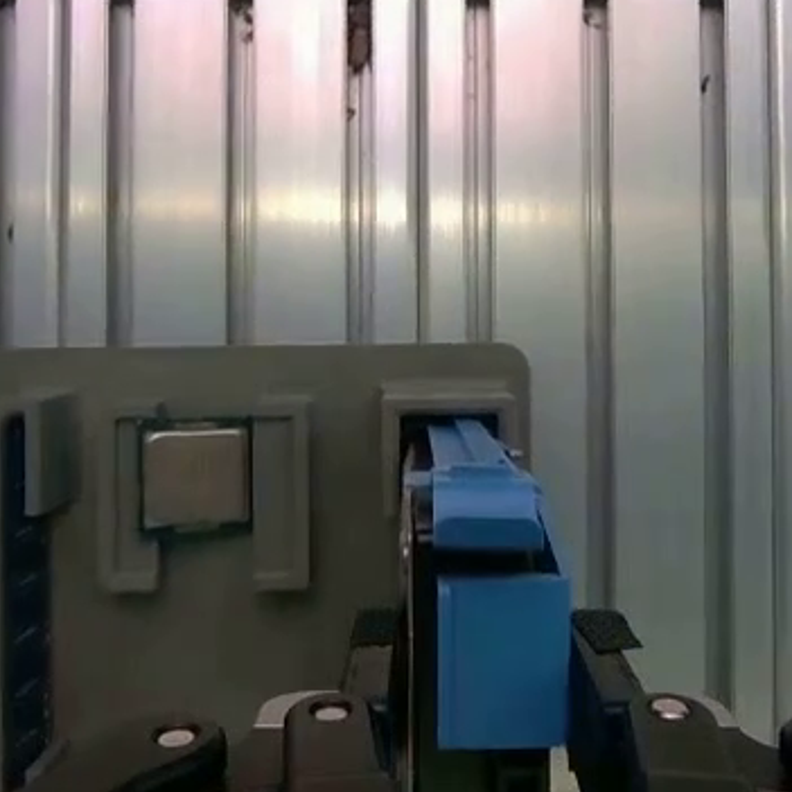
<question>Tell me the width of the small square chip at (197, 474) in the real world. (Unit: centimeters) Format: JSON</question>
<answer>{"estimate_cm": 3}</answer>
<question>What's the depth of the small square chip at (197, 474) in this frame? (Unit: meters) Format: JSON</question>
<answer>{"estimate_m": 0.28}</answer>
